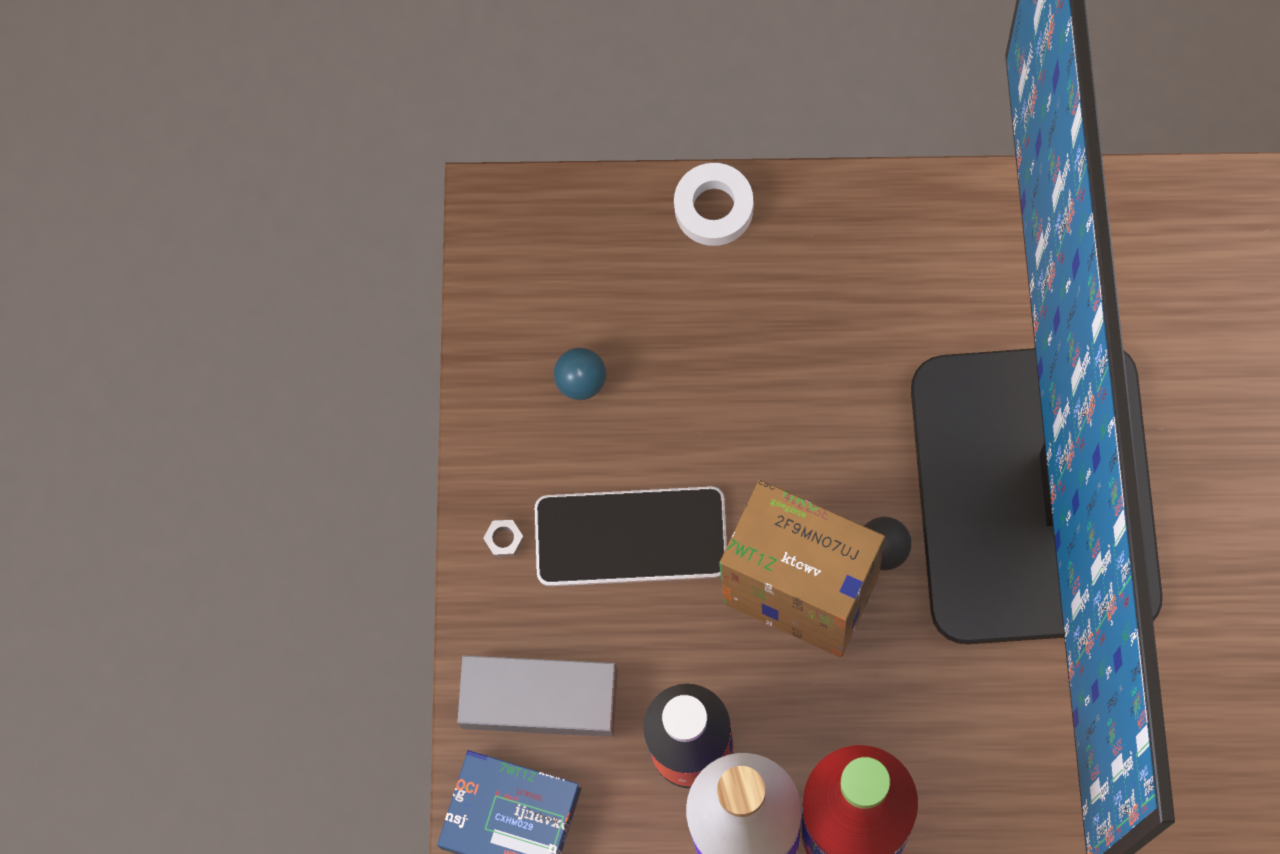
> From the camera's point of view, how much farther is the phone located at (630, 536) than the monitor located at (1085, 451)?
0.35 metres
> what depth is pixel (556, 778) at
2.00 metres
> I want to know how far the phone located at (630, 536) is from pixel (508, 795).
0.21 metres
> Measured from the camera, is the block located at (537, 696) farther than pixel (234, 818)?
No
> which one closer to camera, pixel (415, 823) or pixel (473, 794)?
Pixel (473, 794)
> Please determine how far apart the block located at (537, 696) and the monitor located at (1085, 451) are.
0.50 metres
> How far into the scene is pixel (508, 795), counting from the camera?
2.00 metres
